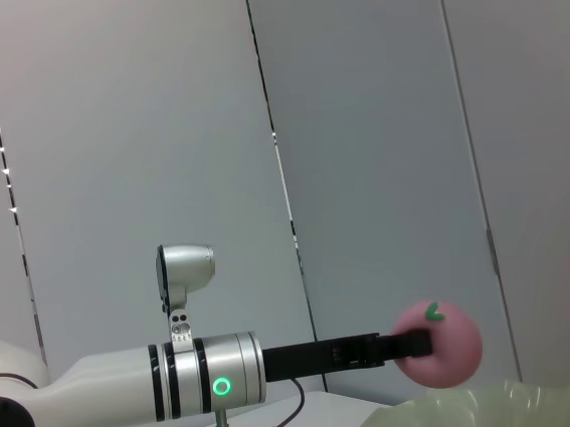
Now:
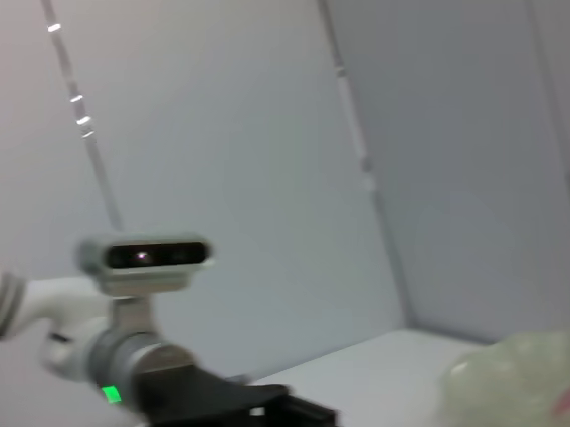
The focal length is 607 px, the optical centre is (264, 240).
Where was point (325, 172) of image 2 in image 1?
[250, 229]
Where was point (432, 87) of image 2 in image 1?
[358, 153]
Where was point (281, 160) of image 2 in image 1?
[208, 213]
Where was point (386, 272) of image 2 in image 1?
[304, 334]
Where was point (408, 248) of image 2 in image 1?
[327, 310]
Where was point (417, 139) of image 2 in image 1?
[341, 201]
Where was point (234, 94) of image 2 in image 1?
[165, 144]
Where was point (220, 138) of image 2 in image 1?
[147, 185]
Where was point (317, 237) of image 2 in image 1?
[238, 293]
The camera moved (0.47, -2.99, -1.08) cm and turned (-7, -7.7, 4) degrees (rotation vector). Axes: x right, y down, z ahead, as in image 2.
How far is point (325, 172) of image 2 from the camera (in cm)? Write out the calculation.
Match in image 1: (250, 229)
Lens distortion: small
Without the rotation = (250, 229) rotated by (7, 7.7, -4) degrees = (329, 152)
Parallax in y = 152 - 172 = -20 px
Pixels from centre = 152 - 240 = -88 px
Depth = (focal length * move down - pixels from centre * move ahead) / parallax = (607 * (-2.99) - (-88) * (-1.08)) / (-20) = (-1814.93 - 95.04) / (-20) = -1909.97 / (-20) = 95.5 cm
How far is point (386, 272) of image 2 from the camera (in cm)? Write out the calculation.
Match in image 1: (304, 334)
Lens distortion: small
Without the rotation = (304, 334) rotated by (7, 7.7, -4) degrees = (390, 254)
Parallax in y = 254 - 272 = -18 px
Pixels from centre = 254 - 240 = 14 px
Depth = (focal length * move down - pixels from centre * move ahead) / parallax = (607 * (-2.99) - 14 * (-1.08)) / (-18) = (-1814.93 - (-15.12)) / (-18) = -1799.81 / (-18) = 100.0 cm
